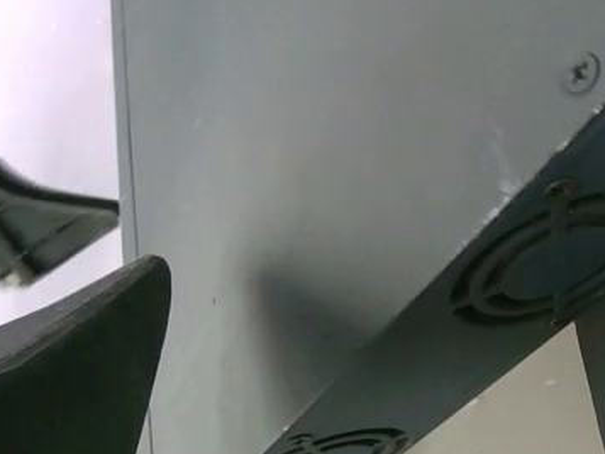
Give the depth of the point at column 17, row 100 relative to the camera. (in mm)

About 880 millimetres.

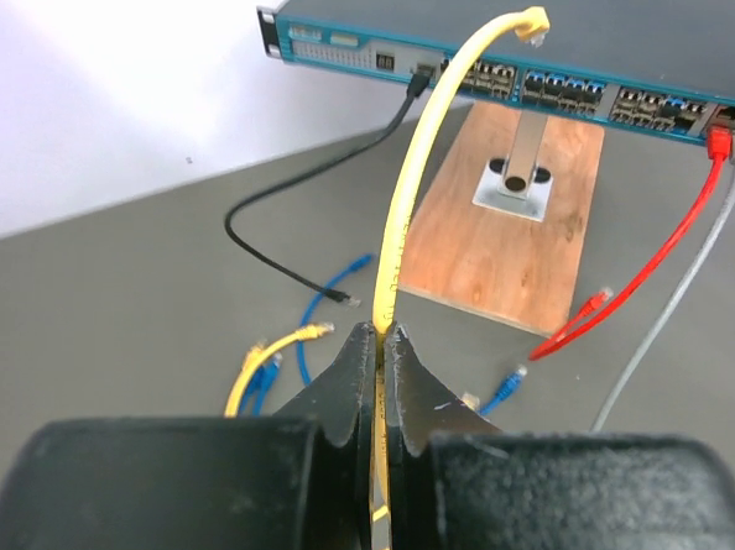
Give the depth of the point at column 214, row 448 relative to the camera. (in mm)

About 33 millimetres.

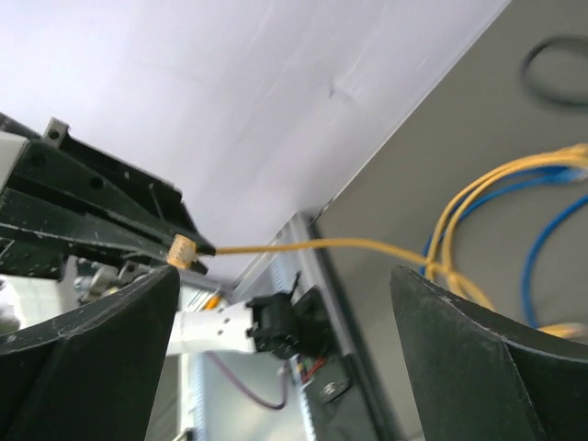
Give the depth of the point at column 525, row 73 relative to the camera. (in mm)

About 487 millimetres.

